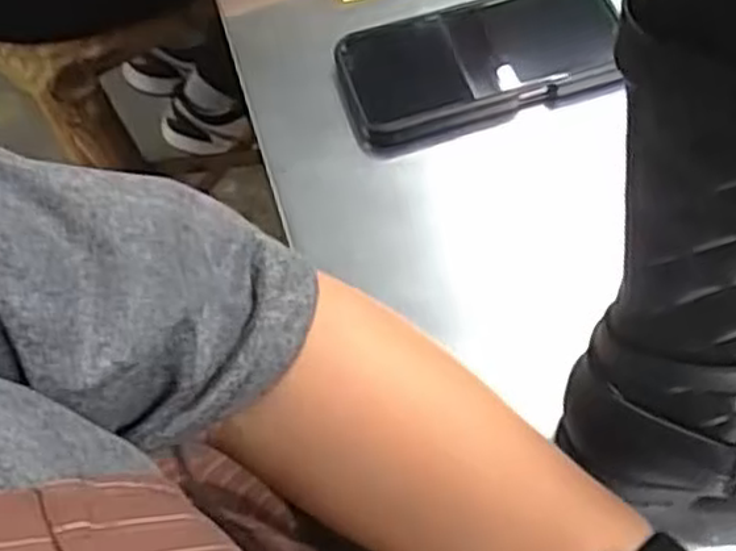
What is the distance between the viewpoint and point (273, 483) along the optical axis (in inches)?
13.63

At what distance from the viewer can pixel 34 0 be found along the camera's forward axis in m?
0.882

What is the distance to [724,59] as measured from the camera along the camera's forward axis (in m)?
0.197

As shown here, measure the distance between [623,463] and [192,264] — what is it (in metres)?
0.196

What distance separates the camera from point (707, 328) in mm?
291

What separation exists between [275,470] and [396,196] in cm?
19.3

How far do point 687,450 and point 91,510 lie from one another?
8.92 inches

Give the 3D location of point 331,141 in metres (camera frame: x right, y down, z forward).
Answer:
(-0.019, -0.075, 0.518)

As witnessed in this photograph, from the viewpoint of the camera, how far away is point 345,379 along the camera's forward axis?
33.0 centimetres

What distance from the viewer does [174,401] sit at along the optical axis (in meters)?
0.300

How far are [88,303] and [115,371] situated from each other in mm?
22

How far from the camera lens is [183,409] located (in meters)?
0.312

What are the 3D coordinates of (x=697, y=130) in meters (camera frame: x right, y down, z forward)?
(0.084, -0.037, 0.223)

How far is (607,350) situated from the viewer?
0.325 metres

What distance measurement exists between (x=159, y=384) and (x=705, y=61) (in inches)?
7.73

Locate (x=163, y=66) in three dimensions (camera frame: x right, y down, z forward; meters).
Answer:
(-0.267, -0.279, 1.260)

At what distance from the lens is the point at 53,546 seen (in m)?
0.209
